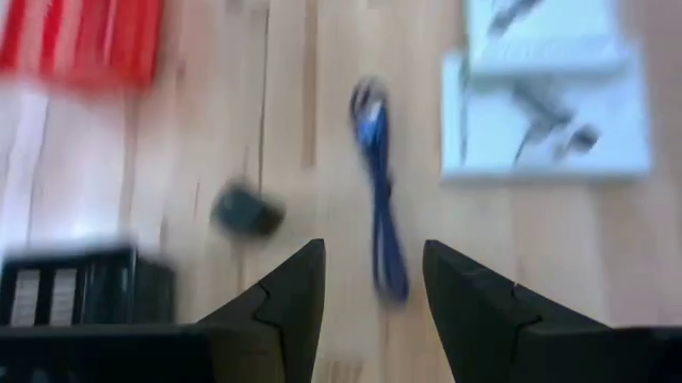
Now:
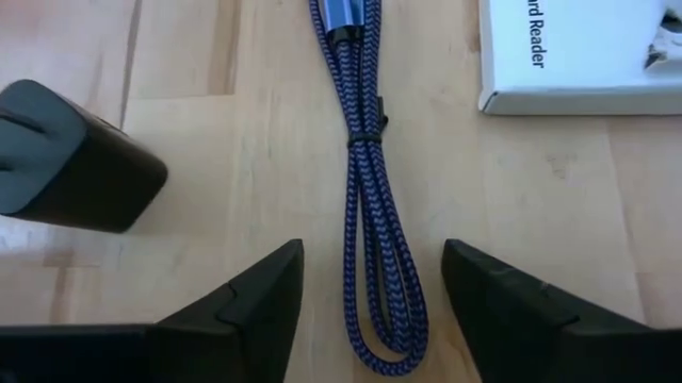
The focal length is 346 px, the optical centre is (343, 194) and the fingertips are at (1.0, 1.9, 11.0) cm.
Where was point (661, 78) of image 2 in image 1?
[527, 165]
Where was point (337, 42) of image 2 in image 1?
[367, 152]
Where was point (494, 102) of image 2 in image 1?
[444, 178]
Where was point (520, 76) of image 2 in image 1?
[455, 164]
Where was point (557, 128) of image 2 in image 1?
[481, 186]
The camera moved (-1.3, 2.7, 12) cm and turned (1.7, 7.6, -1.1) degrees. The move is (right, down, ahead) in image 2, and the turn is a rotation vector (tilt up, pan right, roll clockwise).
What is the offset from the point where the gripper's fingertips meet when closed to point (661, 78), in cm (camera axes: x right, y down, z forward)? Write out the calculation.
Match in image 1: (527, 165)
Lens distortion: small
Without the rotation = (527, 165) rotated by (-1.7, -7.6, 1.1) degrees = (472, 180)
Parallax in x = 472 - 661 = -189 px
Pixels from centre = 472 - 343 = 129 px
Depth = (focal length × move right - pixels from centre × move ahead) / parallax = (346 × (-1.3) - 129 × 12) / (-189) = (-449.8 - 1548) / (-189) = -1997.8 / (-189) = 10.6 cm
Right of the camera = (x - centre x) × depth / focal length = (661 - 343) × 10.6 / 346 = 9.7 cm
Down from the camera = (y - centre y) × depth / focal length = (78 - 194) × 10.6 / 346 = -3.6 cm
Offset = (right, down, depth) - fingertips = (9.7, -3.6, 10.6) - (1.0, 1.9, 11.0) = (8.7, -5.5, -0.4) cm
Would closing now pinch that exact spot? no
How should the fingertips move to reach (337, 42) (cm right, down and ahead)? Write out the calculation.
Match in image 1: (367, 152)
Lens distortion: small
Without the rotation = (367, 152) rotated by (-1.7, -7.6, 1.1) degrees = (322, 162)
Parallax in y = 162 - 42 = 120 px
Pixels from centre = 162 - 194 = -32 px
Depth = (focal length × move down - pixels from centre × move ahead) / parallax = (346 × 2.7 - (-32) × 12) / 120 = (934.2 - (-384)) / 120 = 1318.2 / 120 = 11.0 cm
Right of the camera = (x - centre x) × depth / focal length = (337 - 343) × 11.0 / 346 = -0.2 cm
Down from the camera = (y - centre y) × depth / focal length = (42 - 194) × 11.0 / 346 = -4.8 cm
Offset = (right, down, depth) - fingertips = (-0.2, -4.8, 11.0) - (1.0, 1.9, 11.0) = (-1.2, -6.7, 0.0) cm
Would closing now pinch that exact spot? no
